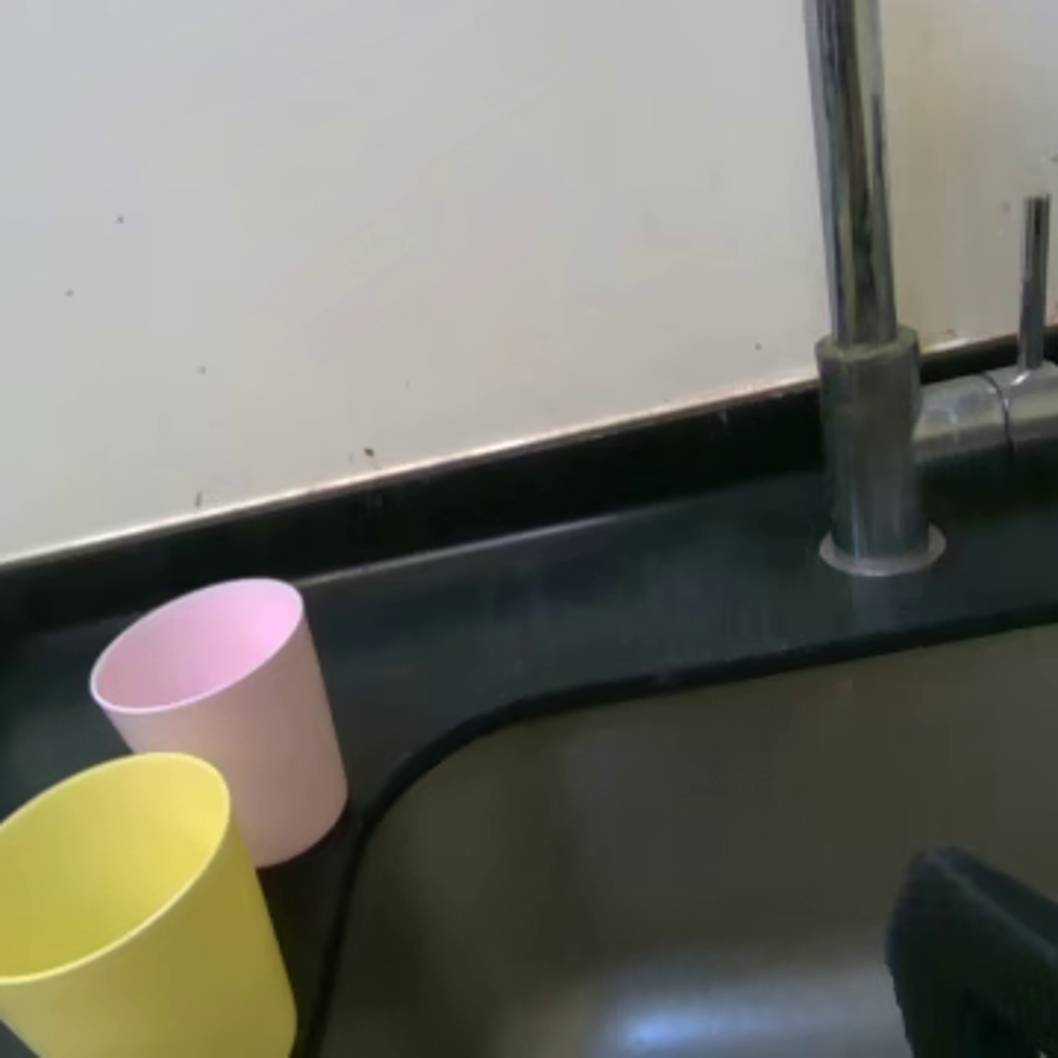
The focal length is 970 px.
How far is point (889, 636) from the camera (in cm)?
37.0
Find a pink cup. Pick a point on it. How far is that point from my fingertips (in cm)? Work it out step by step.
Where the fingertips would meet: at (428, 879), depth ≈ 9.7 cm
Pink cup: at (224, 721), depth ≈ 30.8 cm
Ahead = object depth - fingertip depth = 30.8 - 9.7 = 21.1 cm
Right of the fingertips ≈ -6.4 cm
Down from the fingertips ≈ 2.4 cm
Distance = sqrt(ahead^2 + right^2 + down^2) = sqrt(21.1^2 + (-6.4)^2 + 2.4^2) = 22.2 cm
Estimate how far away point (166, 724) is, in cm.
30.4
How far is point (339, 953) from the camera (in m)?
0.305
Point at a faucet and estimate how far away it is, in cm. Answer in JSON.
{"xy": [903, 424], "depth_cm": 37.9}
